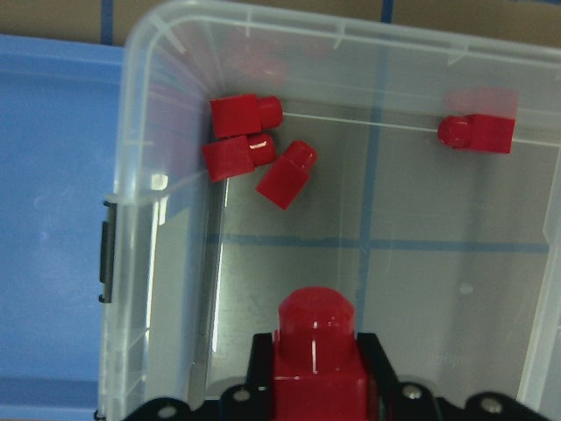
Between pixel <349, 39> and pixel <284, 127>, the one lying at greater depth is pixel <284, 127>.
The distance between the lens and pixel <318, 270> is 0.394 meters.
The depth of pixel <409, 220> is 0.393 meters.
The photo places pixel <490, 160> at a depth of 0.387 meters.
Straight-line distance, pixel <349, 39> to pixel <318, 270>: 0.238 meters.
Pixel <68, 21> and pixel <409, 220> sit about 0.347 meters from each other.
